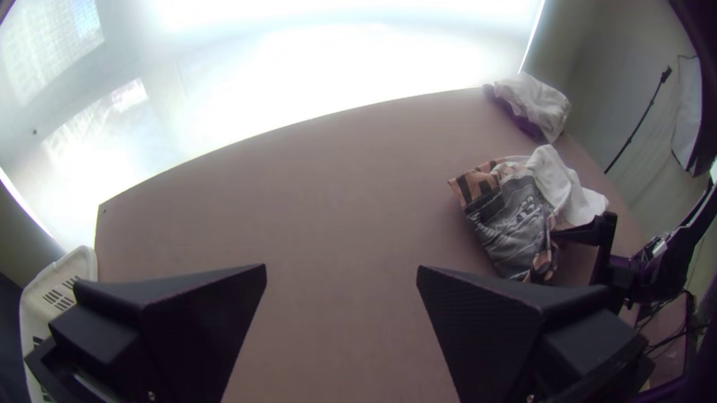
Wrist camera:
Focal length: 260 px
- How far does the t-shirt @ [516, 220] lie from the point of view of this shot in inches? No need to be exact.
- 12 inches
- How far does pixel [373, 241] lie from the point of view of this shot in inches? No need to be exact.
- 13 inches
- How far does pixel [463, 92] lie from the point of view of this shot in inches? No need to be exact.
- 23 inches
